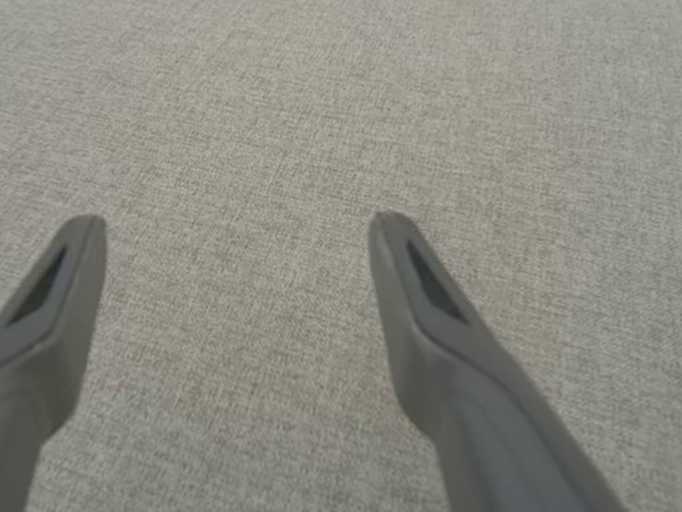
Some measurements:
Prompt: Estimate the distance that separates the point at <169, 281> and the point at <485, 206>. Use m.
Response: 0.083

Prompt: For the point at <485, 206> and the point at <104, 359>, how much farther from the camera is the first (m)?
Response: 0.031

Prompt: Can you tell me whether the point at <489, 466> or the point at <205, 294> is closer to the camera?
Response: point at <489, 466>

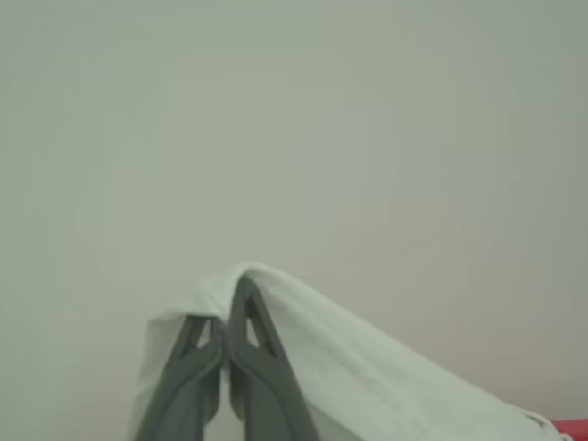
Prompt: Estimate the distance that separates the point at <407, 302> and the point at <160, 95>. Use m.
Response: 0.201

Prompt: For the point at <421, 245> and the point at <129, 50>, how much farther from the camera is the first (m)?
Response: 0.043

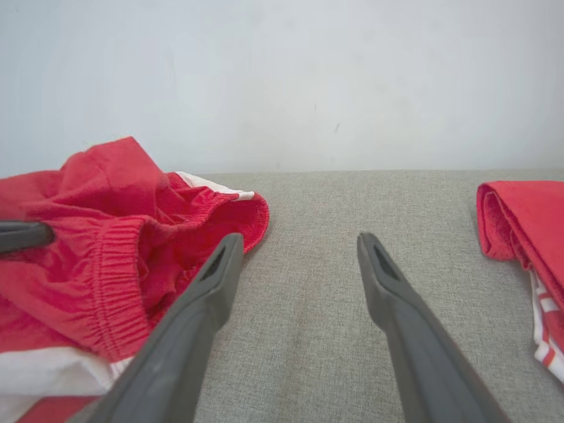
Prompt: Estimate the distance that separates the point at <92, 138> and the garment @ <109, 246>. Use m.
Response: 0.612

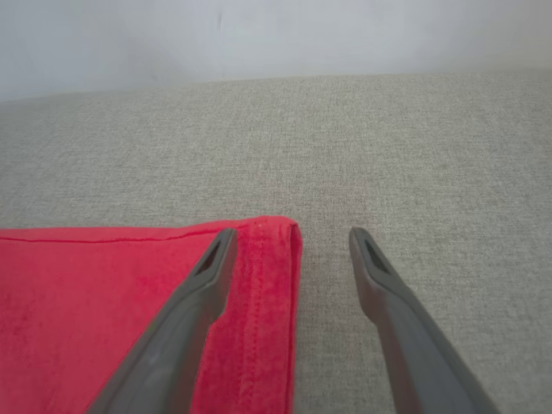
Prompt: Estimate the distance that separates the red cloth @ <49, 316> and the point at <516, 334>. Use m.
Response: 0.185

